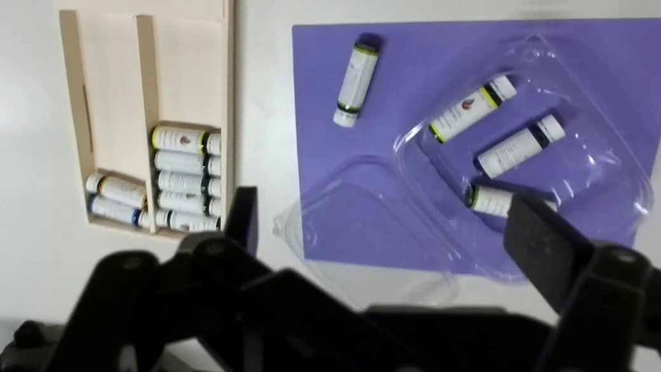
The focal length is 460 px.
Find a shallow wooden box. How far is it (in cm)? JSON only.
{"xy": [144, 23], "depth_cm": 46.1}
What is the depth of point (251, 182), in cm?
51.7
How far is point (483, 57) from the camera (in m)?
0.419
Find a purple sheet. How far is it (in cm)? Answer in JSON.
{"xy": [620, 53], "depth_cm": 39.6}
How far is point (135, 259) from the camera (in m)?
0.107
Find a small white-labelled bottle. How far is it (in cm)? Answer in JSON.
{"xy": [121, 191], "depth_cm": 53.2}
